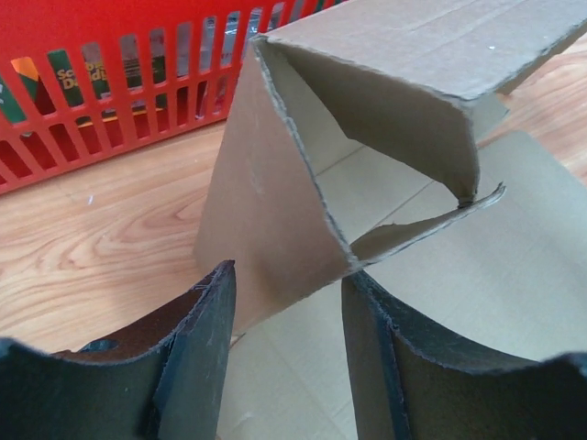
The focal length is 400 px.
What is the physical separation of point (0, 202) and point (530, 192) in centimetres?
42.0

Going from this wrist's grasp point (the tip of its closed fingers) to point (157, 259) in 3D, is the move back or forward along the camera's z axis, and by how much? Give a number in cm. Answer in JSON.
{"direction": "forward", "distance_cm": 10.7}

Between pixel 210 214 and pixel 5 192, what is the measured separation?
15.9cm

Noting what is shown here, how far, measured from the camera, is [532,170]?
1.234ft

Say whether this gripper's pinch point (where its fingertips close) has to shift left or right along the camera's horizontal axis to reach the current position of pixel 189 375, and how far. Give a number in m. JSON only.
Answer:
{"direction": "left", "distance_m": 0.019}

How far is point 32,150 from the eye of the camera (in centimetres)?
22.9

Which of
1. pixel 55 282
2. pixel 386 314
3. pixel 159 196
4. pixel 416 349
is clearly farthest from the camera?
pixel 159 196

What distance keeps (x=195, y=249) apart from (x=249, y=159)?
133 mm

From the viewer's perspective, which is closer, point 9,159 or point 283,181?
point 283,181

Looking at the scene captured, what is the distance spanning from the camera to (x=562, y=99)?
1.450 ft

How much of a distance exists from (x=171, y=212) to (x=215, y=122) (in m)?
0.087

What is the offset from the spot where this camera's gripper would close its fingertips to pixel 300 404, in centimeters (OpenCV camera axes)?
(0.7, 9.2, 8.6)

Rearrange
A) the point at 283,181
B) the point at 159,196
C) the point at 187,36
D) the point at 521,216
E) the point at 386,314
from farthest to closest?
the point at 521,216 > the point at 159,196 > the point at 187,36 > the point at 283,181 > the point at 386,314

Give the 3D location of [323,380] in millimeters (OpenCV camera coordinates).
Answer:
(18, 100, 245)

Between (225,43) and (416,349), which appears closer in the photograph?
(416,349)

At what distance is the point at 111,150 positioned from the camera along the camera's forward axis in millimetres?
263

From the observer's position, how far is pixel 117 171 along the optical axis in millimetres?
278

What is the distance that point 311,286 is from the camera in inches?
4.91

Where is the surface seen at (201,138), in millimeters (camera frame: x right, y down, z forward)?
(-71, -63, 307)

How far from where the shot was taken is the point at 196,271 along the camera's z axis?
258 millimetres

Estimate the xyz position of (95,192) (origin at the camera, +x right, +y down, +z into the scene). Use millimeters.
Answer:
(-134, -19, 267)

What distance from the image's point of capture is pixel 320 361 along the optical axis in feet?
0.820

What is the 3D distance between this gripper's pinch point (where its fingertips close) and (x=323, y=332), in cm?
12.5

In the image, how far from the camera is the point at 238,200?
15.3 cm

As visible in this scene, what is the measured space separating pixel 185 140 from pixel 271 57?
20.8cm

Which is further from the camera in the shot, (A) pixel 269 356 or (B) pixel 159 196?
(B) pixel 159 196

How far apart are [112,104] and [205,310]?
17.5 cm
